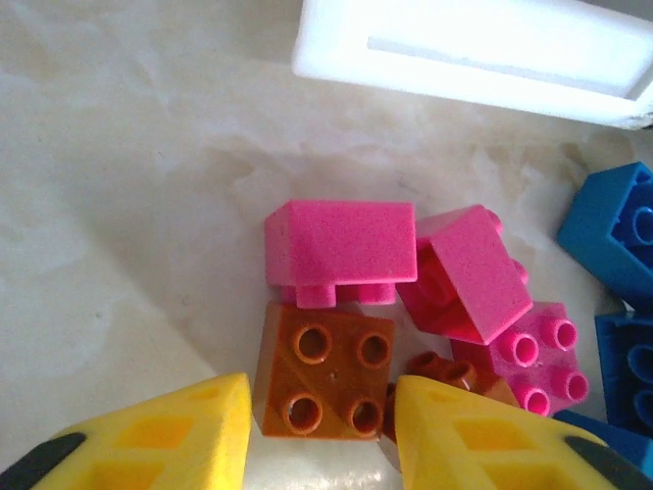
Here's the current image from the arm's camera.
To widen the gap between the glossy orange-brown lego seen at (322, 372) and the blue lego seen at (606, 232) by nudging only the blue lego seen at (606, 232), which side of the blue lego seen at (606, 232) do you touch, left or right, in the camera's view?
Answer: left
Does nudging the blue brick seen at (624, 334) on its left side, as the camera sees it, move it closer or farther, relative to the blocky pink plastic lego seen at (345, 250)?
Answer: farther
Which statement about distance from the camera is true: the glossy orange-brown lego seen at (322, 372) is nearer or the blue brick seen at (624, 334) is nearer?
Answer: the glossy orange-brown lego is nearer
Which side of the blue brick seen at (624, 334) do I put my fingers on to slide it closer to the gripper, left or right, in the camera view?
Answer: right
If the blue lego seen at (606, 232) started tipping sideways toward the glossy orange-brown lego seen at (322, 372), which side of the blue lego seen at (606, 232), right or left as the camera sees it, would need a brace?
Answer: left
If pixel size alone were used to judge real size, would that method overestimate or underestimate the blocky pink plastic lego seen at (345, 250) relative to the blue brick seen at (624, 334)?
Answer: overestimate
